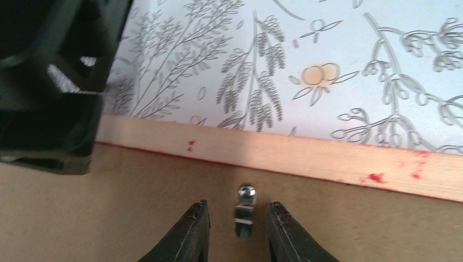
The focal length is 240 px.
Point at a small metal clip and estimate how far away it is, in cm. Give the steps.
Location: (246, 191)
Edge pixels: (240, 237), (248, 184)
Size in the image = √((248 - 240)² + (237 - 184)²) = 54 px
Physical size ≈ 2.3 cm
Distance = focal length × physical size / size in the image = 240 × 2.3 / 54 = 10.2 cm
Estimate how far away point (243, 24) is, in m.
0.140
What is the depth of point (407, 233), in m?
0.083
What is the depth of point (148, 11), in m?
0.167
